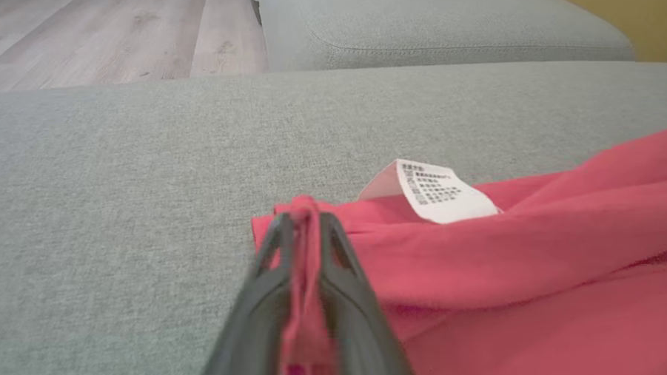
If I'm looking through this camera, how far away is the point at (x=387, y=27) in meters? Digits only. 0.521
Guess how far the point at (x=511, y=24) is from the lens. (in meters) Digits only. 0.559
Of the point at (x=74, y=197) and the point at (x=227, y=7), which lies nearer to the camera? point at (x=74, y=197)
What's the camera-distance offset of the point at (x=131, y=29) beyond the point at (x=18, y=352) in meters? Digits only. 1.376
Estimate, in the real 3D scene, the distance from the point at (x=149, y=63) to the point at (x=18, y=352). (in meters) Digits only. 1.329
